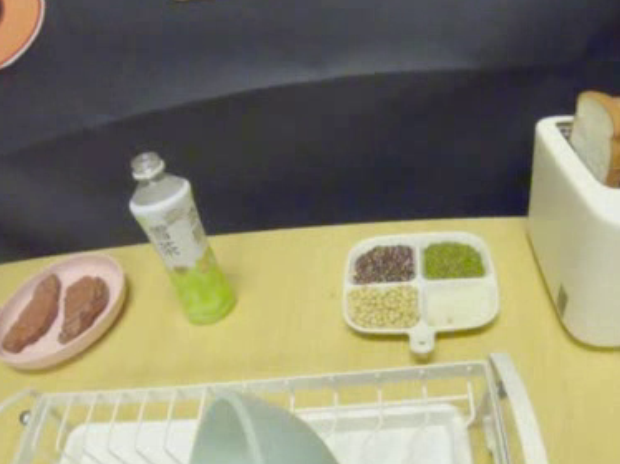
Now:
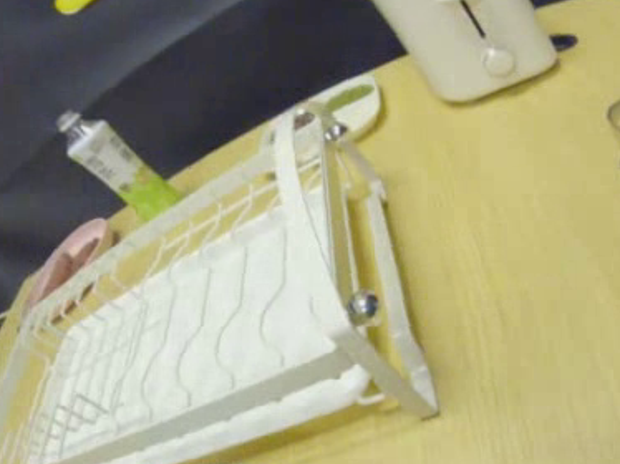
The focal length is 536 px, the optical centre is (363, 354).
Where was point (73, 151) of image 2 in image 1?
[142, 211]
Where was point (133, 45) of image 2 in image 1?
[224, 68]
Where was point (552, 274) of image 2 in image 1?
out of view
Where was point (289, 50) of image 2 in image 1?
[389, 147]
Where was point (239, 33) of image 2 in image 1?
[350, 108]
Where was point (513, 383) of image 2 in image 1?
out of view
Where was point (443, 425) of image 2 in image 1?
out of view
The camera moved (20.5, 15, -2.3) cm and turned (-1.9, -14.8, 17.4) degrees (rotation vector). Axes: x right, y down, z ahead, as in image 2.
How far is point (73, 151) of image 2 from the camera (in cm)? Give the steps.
Match in image 1: (142, 211)
Lens distortion: too large to triangulate
Depth ≈ 49.4 cm
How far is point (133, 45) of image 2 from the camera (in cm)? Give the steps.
Match in image 1: (224, 68)
Lens distortion: too large to triangulate
Depth ≈ 60.7 cm
